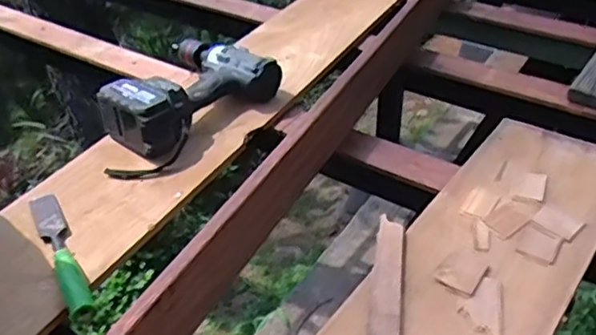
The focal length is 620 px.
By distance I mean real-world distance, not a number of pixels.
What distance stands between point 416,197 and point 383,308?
0.252 meters

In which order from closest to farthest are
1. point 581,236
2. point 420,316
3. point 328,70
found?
point 420,316, point 581,236, point 328,70

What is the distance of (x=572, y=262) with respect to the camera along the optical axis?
67.6 cm

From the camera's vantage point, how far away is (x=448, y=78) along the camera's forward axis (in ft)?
3.488

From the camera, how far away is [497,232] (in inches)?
28.65

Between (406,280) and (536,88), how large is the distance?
1.597 feet

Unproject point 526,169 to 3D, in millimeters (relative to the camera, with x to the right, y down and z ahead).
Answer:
(306, 3, 824)

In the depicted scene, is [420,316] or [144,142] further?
[144,142]

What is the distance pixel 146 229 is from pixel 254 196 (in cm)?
16.1

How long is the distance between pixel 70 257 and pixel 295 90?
1.511 feet

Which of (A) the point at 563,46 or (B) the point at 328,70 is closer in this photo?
(B) the point at 328,70

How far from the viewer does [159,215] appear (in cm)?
76.3

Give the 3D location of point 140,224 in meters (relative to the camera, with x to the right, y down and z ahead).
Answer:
(-0.192, 0.070, 0.752)

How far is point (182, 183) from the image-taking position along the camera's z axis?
81.2 cm

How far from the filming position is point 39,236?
0.729 metres

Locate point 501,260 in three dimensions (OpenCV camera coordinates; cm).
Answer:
(22.5, 10.3, 68.3)

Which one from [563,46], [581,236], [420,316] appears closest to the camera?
[420,316]

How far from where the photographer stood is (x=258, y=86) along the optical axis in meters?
0.956

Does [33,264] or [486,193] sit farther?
[486,193]

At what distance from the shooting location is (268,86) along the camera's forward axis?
0.966 metres

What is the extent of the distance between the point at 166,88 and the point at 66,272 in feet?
0.993

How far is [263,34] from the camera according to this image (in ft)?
3.821

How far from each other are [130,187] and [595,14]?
1.135 m
